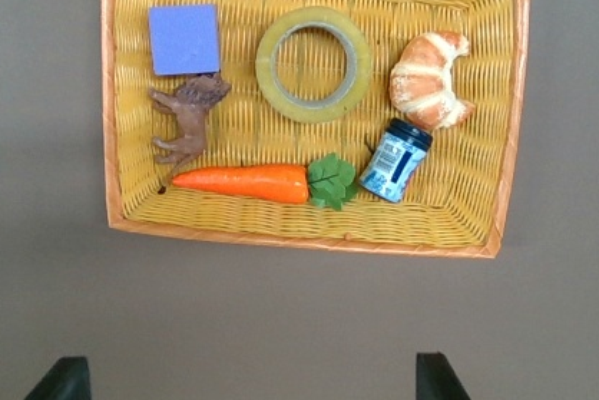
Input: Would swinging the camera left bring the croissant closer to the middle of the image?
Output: no
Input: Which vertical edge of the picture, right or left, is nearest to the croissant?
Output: right
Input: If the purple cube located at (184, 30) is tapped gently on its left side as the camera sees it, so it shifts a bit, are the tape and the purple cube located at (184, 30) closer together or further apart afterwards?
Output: closer together
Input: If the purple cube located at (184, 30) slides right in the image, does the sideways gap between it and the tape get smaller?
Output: yes
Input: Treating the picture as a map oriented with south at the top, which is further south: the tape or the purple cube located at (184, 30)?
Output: the purple cube
